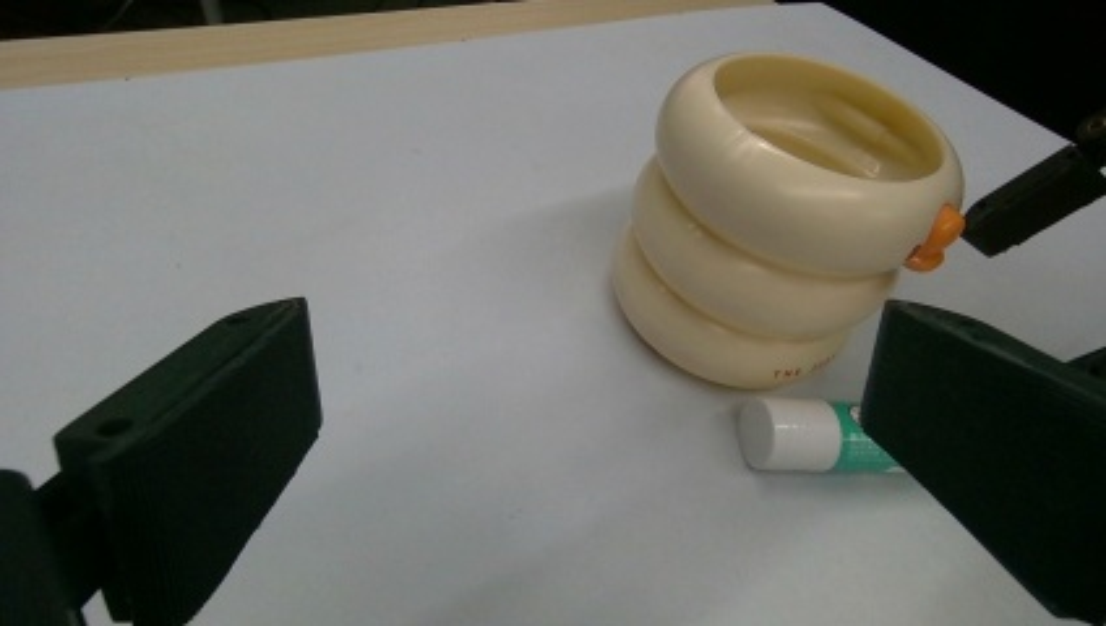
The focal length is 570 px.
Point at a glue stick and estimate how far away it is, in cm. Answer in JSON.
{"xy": [799, 436], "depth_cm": 19.4}
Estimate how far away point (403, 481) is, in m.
0.18
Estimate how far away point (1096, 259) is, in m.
0.34
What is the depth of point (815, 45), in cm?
48.1
